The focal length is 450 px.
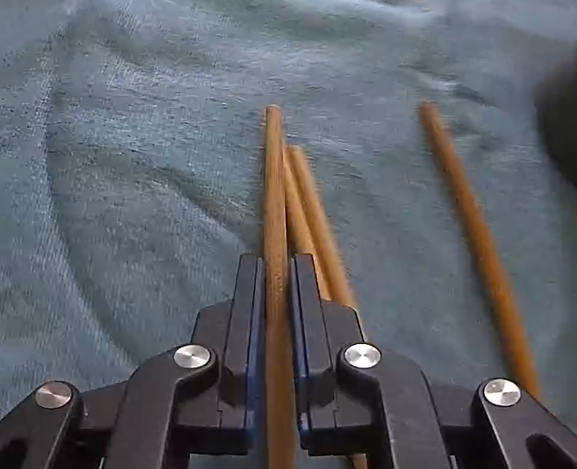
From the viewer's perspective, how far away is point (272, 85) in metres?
0.16

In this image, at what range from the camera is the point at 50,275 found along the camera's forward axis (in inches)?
4.83

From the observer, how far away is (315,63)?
0.549ft

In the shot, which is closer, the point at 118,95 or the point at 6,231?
the point at 6,231

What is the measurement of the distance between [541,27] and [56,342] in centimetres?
28.3

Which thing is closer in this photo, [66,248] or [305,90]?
[66,248]

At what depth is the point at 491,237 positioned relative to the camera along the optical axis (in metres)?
0.16

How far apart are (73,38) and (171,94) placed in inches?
1.91

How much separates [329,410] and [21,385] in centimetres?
9.3

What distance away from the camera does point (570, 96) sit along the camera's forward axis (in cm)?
16.6

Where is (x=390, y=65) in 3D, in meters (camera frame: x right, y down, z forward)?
(0.044, -0.070, 0.176)

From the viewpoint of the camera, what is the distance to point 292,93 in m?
0.16

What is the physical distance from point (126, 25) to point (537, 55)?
208 mm

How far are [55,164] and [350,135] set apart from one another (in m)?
0.10

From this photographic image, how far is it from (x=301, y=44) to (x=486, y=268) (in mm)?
113

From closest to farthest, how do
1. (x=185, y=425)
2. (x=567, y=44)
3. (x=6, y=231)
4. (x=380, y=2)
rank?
1. (x=185, y=425)
2. (x=6, y=231)
3. (x=380, y=2)
4. (x=567, y=44)

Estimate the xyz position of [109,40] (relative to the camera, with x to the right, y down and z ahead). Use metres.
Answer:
(-0.069, -0.072, 0.150)

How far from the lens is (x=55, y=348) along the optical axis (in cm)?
11.7

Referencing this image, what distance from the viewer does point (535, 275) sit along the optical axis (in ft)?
0.53

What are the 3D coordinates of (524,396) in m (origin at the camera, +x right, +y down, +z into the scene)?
(0.042, 0.031, 0.070)

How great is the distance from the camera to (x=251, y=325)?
3.76 inches

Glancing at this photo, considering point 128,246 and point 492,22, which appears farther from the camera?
point 492,22

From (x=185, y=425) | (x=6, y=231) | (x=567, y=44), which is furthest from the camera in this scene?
(x=567, y=44)
